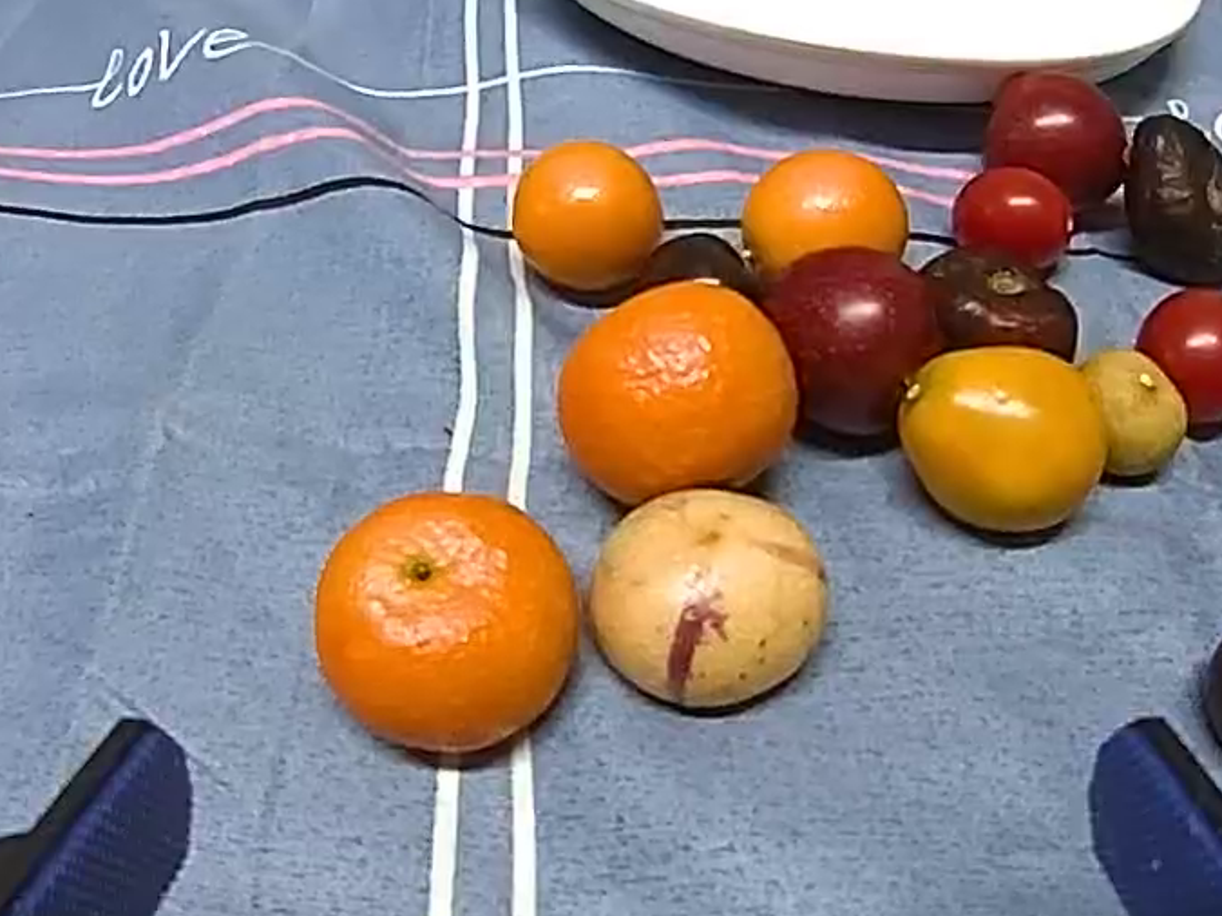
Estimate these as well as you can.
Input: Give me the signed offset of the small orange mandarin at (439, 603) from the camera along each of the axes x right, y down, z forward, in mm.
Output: (-31, 31, 172)
